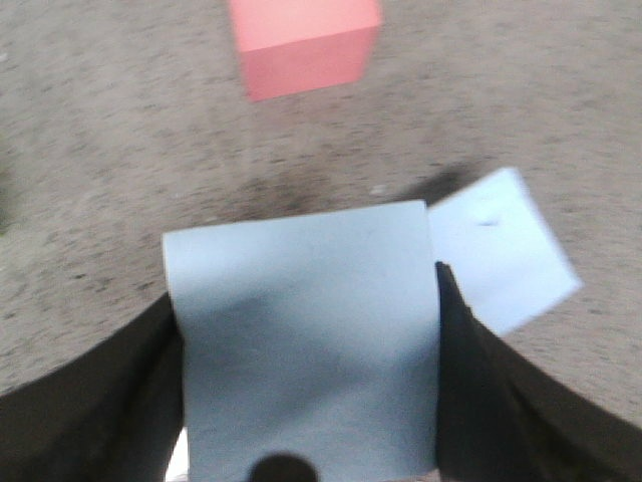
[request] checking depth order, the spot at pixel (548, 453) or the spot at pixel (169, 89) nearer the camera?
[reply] the spot at pixel (548, 453)
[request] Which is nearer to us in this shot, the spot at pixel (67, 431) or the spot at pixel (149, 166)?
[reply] the spot at pixel (67, 431)
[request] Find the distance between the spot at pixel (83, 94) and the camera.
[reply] 0.260 m
